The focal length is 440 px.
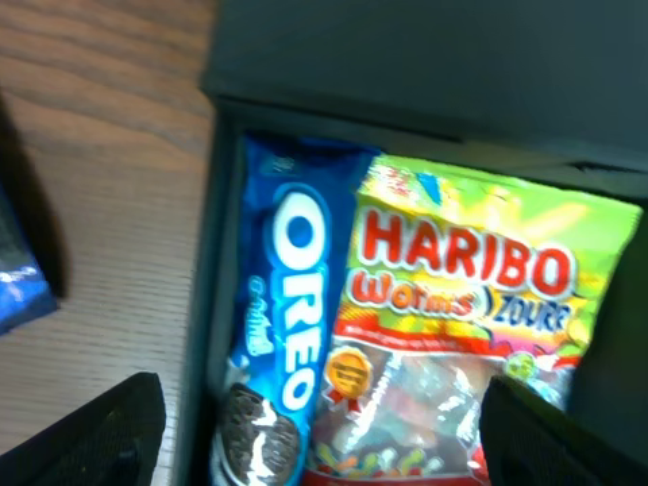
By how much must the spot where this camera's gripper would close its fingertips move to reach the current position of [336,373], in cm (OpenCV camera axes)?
(0.8, 2.6, 10.5)

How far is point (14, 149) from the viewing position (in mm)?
189

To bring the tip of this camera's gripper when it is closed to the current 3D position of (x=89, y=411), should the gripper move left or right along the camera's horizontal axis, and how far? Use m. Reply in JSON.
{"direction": "left", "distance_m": 0.037}

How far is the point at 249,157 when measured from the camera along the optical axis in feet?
0.550

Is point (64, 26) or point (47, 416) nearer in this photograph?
point (64, 26)

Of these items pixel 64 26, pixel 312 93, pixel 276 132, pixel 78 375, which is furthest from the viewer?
pixel 78 375

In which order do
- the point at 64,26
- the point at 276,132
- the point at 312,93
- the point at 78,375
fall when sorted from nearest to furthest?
the point at 312,93
the point at 276,132
the point at 64,26
the point at 78,375

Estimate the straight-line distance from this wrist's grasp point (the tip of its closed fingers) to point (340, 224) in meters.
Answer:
0.089

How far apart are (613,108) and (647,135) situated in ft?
0.045

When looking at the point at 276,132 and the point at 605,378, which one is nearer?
the point at 276,132

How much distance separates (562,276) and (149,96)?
20.9 cm

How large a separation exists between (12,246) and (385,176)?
15.6 cm

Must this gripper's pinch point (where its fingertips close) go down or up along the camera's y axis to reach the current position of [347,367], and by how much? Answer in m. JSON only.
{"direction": "down", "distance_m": 0.023}

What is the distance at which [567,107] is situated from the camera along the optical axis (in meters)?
0.138

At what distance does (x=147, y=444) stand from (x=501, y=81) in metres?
0.138

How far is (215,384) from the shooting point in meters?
0.196

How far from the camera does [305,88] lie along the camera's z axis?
12.3cm

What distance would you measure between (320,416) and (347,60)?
153 mm

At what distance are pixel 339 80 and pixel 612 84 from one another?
93 mm

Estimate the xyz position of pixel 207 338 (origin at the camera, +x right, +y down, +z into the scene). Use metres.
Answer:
(-0.046, 0.038, 0.174)

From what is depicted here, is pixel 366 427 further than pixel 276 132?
Yes

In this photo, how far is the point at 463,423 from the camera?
208mm

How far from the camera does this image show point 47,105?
18.9cm

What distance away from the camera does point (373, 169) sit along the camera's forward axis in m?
0.191

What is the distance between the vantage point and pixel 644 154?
13.9 cm

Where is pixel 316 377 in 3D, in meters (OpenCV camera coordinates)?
(-0.003, 0.055, 0.179)

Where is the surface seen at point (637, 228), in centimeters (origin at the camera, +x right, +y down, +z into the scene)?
(14.7, -0.7, 20.6)
